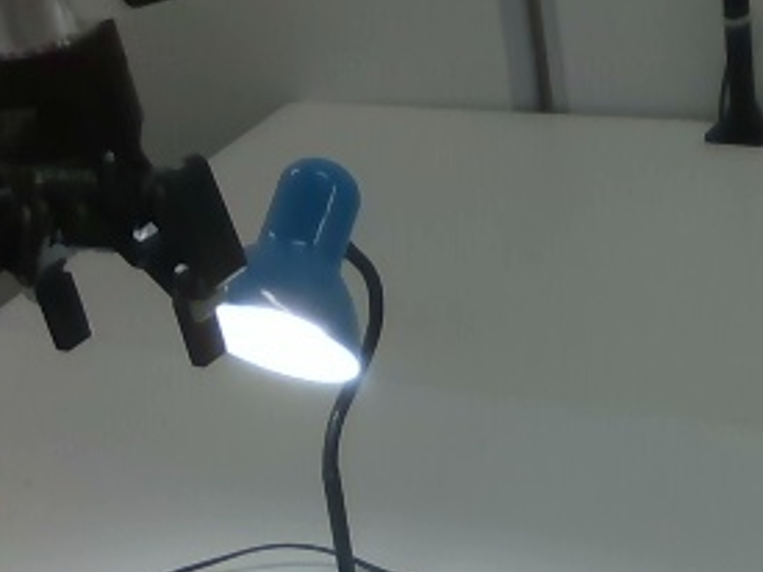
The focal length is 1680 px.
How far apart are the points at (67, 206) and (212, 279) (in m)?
0.085
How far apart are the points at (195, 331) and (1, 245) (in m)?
0.118
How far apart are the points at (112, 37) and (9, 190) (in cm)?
10.8
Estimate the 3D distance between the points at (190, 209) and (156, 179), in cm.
2.0
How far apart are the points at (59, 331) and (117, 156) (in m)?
0.126
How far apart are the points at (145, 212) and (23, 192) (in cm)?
6.4
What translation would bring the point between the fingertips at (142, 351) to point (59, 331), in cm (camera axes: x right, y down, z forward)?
-4.5, -1.1, 0.8
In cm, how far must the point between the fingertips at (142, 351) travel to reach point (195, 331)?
5.3
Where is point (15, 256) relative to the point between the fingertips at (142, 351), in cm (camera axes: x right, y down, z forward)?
-6.5, -4.8, -0.2
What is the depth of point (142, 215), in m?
0.809
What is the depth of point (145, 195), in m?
0.805
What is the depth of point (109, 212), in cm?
79.8
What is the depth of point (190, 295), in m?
0.807
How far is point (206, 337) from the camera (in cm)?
82.2
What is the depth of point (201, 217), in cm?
78.5
